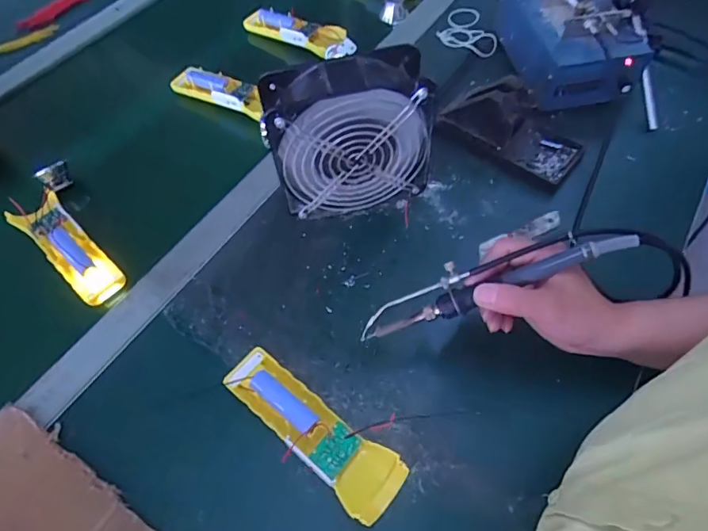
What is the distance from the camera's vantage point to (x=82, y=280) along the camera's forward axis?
45.3cm

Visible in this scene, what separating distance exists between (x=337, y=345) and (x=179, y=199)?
114.6 cm

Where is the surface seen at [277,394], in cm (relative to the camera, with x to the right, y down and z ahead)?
(-6.1, 10.3, 37.4)

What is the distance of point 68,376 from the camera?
0.413 m

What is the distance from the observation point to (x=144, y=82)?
3.708ft

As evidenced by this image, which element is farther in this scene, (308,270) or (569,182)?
(569,182)

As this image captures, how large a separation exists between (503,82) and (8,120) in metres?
1.180

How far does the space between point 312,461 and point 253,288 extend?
178 millimetres

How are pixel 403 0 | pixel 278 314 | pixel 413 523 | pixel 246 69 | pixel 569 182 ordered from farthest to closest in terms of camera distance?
pixel 246 69, pixel 403 0, pixel 569 182, pixel 278 314, pixel 413 523

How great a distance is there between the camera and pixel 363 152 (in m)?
0.427

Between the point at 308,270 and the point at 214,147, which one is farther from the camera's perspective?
the point at 214,147

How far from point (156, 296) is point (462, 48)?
0.498 meters

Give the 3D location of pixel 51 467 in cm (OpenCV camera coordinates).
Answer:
(-23.8, 15.9, 36.8)

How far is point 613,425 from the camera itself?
0.951 ft

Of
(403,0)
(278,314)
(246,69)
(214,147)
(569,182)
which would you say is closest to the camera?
(278,314)

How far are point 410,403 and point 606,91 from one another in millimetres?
424

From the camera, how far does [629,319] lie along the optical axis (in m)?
0.350

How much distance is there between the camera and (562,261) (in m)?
0.340

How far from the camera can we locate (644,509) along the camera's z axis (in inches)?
9.13

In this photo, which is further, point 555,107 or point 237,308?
point 555,107

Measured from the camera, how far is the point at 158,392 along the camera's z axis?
0.409 metres

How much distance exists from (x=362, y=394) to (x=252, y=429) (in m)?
0.095

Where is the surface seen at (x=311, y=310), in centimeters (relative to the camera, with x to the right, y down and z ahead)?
(-4.0, 4.2, 44.1)
